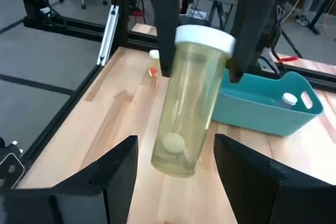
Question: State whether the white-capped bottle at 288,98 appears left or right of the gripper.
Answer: right

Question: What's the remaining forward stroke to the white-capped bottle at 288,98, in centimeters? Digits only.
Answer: 27.5

